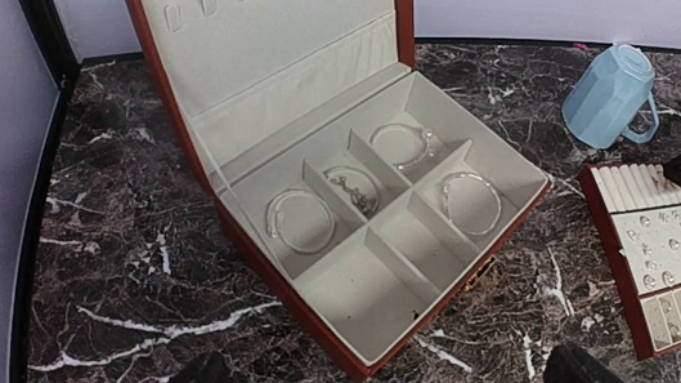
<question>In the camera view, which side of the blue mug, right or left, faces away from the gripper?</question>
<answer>right</answer>
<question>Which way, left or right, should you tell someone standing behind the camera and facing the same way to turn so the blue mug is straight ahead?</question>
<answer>right</answer>
